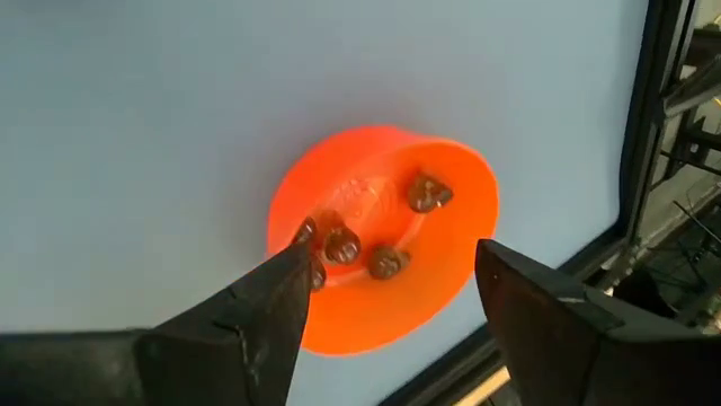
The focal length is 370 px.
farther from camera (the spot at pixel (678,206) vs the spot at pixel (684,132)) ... the spot at pixel (678,206)
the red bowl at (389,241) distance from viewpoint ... 0.217 m
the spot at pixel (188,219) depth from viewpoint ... 0.157 m
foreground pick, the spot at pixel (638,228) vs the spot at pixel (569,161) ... the spot at pixel (569,161)
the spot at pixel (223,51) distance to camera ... 0.132 m
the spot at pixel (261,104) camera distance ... 0.147 m
